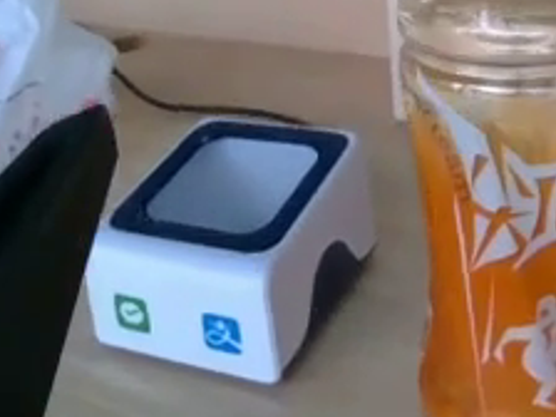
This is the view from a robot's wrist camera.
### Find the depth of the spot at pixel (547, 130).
approximately 21 cm

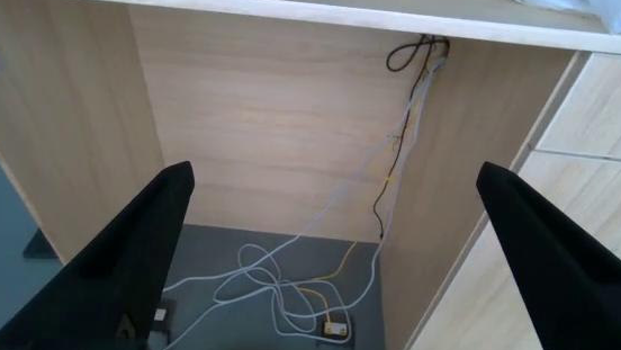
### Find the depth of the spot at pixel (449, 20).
approximately 37 cm

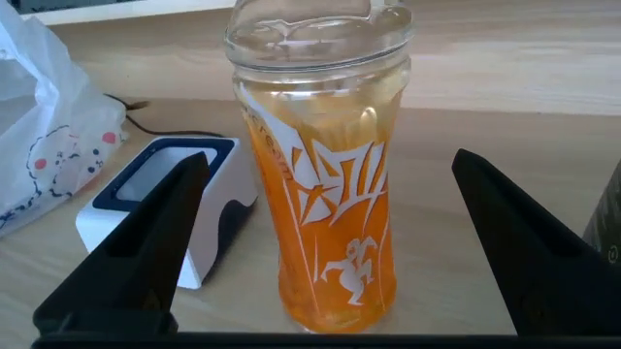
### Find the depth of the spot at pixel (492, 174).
approximately 10 cm

